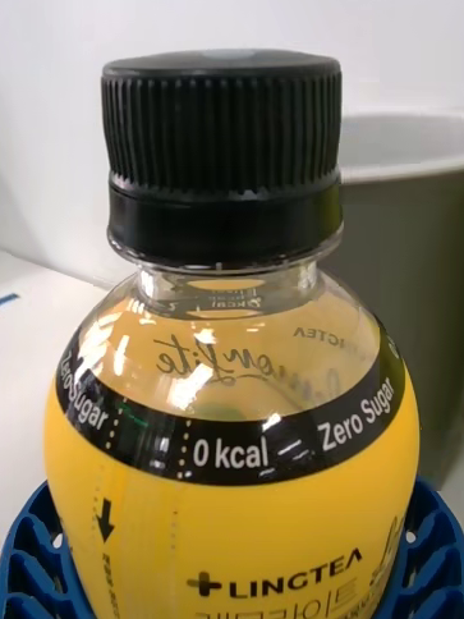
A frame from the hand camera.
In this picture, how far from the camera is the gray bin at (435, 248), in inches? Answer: Estimated at 8.1 in.
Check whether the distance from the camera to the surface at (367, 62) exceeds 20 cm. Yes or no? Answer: yes
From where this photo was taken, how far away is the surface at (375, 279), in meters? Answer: 0.209 m, roughly.
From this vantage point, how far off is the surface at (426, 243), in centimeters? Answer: Somewhere near 20.3 cm.
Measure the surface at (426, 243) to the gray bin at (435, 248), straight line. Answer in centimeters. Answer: Roughly 0.6 cm.
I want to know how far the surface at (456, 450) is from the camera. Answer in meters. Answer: Depth: 0.366 m.
